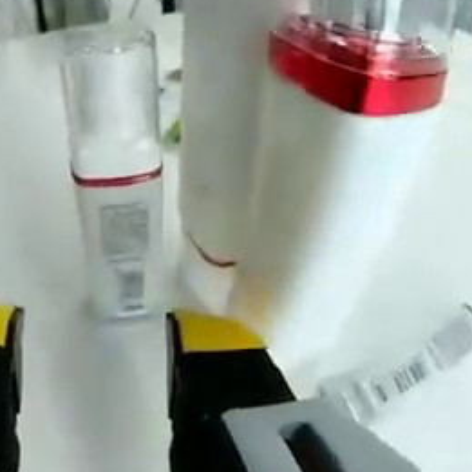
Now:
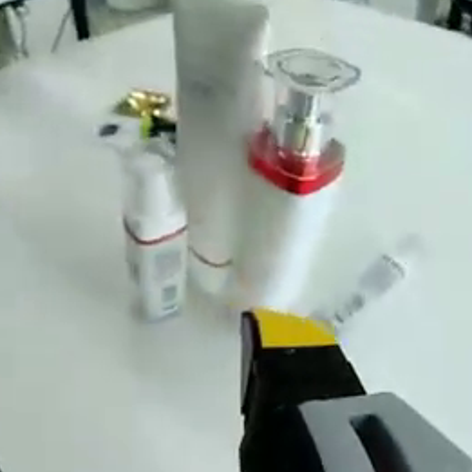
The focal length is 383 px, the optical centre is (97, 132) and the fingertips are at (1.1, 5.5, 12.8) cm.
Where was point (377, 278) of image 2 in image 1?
[455, 337]
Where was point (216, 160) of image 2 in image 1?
[224, 78]
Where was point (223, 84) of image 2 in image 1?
out of view
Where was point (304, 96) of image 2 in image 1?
out of view
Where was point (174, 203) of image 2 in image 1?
[142, 122]
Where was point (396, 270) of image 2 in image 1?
out of view
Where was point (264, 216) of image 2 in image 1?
[292, 158]
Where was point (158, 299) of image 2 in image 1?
[112, 288]
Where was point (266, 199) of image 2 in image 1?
[296, 125]
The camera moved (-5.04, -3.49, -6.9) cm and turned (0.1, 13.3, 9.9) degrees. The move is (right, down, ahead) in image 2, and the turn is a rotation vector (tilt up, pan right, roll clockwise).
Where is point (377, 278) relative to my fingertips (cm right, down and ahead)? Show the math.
Same point in image 1: (455, 337)
Lens distortion: too large to triangulate
Depth by eye: about 18.3 cm
Right of the camera: about 17.9 cm
Down from the camera: about 9.3 cm
Offset = (right, down, depth) - fingertips = (17.9, 9.3, 18.3) - (1.1, 5.5, 12.8) = (16.8, 3.8, 5.5) cm
If I closed now, would that point be between the fingertips? no
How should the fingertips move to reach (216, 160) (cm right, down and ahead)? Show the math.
Same point in image 1: (224, 78)
Lens distortion: small
Without the rotation = (224, 78) rotated by (-0.1, -13.3, -9.9) degrees = (121, 68)
Shift in x = 121 - 216 = -95 px
Pixels from centre = 121 - 97 = 24 px
Depth = (focal length * move right - pixels from centre * move ahead) / shift = (383 * (-5.04) - 24 * (-6.9)) / (-95) = (-1930.32 - (-165.6)) / (-95) = -1764.72 / (-95) = 18.6 cm
Right of the camera: about 5.9 cm
Down from the camera: about 1.4 cm
Offset = (right, down, depth) - fingertips = (5.9, 1.4, 18.6) - (1.1, 5.5, 12.8) = (4.8, -4.1, 5.8) cm
If I closed now, would that point be between the fingertips? no
